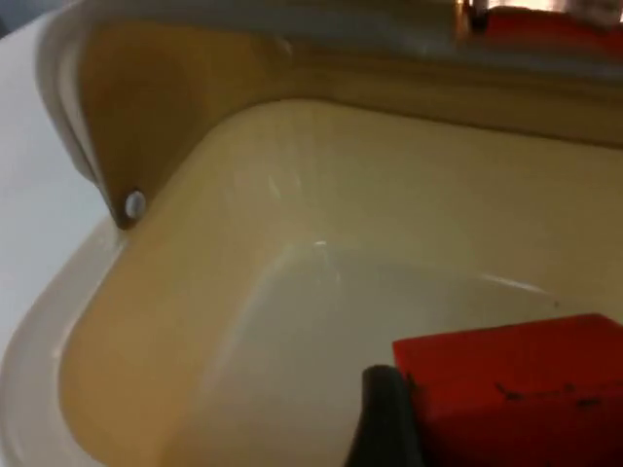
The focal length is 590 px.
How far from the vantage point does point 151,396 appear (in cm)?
32.5

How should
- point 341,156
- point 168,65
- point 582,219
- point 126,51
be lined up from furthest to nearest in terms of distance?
point 341,156, point 582,219, point 168,65, point 126,51

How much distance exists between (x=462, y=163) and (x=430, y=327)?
0.352 feet

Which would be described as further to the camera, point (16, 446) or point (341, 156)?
point (341, 156)

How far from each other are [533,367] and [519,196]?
24.7cm

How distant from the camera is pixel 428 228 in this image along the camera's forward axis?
15.30 inches

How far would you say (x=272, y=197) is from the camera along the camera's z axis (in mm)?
389

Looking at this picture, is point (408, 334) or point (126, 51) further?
point (408, 334)

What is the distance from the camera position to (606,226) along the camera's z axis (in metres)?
0.333

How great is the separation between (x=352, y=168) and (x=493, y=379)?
0.272 meters

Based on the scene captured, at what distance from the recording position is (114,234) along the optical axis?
282 mm

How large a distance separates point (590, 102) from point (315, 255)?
0.207 metres

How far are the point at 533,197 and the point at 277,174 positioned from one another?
15.3cm

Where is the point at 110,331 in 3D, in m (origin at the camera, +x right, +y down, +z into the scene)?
(-0.094, 0.038, 0.280)

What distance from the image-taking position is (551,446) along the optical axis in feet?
0.344

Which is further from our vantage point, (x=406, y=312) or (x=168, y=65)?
(x=406, y=312)

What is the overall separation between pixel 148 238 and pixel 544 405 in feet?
0.757

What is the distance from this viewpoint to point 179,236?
323 mm

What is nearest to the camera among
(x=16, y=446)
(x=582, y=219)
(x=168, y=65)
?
(x=16, y=446)

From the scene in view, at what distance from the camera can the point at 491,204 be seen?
355 mm

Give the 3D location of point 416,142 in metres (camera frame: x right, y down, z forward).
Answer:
(0.061, -0.062, 0.341)

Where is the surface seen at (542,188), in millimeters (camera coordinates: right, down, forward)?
(129, -35, 332)

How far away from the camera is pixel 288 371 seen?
1.211 ft
